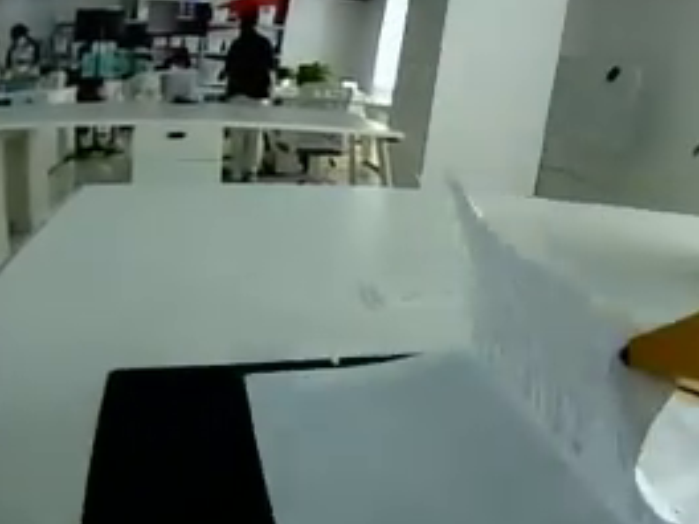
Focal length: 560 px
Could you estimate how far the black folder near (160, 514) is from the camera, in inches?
Depth: 10.8 inches.
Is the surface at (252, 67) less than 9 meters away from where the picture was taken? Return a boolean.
True
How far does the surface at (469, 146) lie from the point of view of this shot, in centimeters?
That's 297.4 centimeters.
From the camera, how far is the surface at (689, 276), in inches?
Its depth is about 31.1 inches.
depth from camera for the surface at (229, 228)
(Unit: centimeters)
Maybe 80.3 centimeters.
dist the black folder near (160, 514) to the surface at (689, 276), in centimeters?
They're about 84.6 centimeters apart.
